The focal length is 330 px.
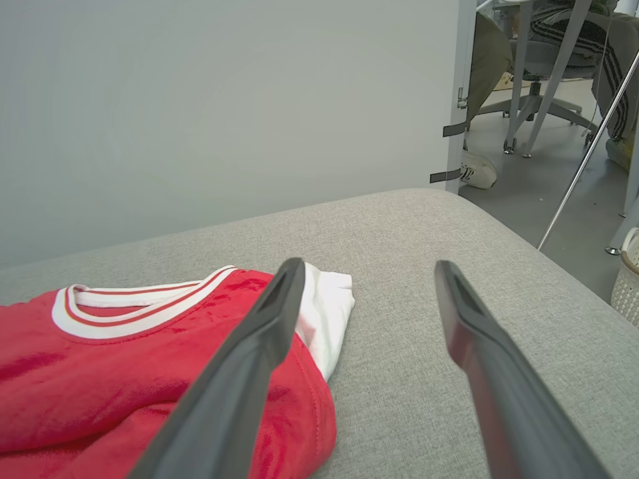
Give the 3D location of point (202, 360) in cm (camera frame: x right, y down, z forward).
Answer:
(-6.4, 6.7, 18.7)

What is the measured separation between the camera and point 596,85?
103.7 centimetres

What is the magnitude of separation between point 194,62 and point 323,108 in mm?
204

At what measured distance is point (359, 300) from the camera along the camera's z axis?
0.916 ft

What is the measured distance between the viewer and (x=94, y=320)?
0.950 ft

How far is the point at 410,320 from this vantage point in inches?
10.00

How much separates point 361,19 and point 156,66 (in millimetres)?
315

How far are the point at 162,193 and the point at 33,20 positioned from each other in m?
0.287

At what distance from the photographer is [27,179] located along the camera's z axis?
23.12 inches

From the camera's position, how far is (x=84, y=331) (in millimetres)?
280

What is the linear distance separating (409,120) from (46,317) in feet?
1.840

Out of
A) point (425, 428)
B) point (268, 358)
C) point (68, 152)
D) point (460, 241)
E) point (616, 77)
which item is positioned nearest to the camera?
point (268, 358)

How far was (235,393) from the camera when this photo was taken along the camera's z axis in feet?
0.219

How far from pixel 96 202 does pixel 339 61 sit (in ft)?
1.609

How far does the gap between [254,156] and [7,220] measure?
1.496 feet

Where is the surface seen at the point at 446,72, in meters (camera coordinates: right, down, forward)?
(0.218, -0.288, 0.538)

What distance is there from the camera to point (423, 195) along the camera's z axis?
1.507 ft

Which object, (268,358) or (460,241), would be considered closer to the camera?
(268,358)

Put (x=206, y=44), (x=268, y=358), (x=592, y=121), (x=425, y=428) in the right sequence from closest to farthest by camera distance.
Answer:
(x=268, y=358) → (x=425, y=428) → (x=206, y=44) → (x=592, y=121)

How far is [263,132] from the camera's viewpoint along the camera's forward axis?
57.0 centimetres

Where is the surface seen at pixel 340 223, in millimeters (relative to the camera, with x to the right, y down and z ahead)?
(26, -19, 397)

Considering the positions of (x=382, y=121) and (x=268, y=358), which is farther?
(x=382, y=121)

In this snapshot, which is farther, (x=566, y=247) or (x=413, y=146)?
(x=566, y=247)
